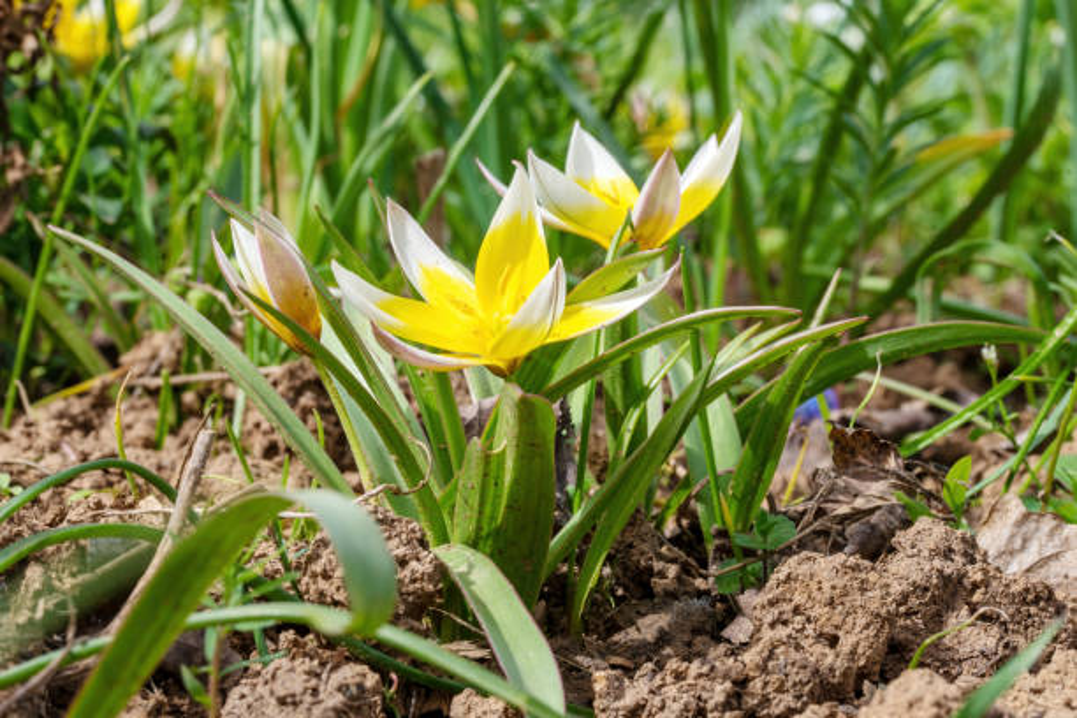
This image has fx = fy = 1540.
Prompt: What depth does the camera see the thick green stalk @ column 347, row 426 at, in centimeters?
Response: 27.3 cm

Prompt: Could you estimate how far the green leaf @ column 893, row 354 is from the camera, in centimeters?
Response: 30.0 cm

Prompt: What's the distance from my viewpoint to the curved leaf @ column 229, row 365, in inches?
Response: 10.2 in

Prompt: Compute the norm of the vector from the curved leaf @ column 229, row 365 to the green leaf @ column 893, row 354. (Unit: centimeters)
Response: 12.8 cm

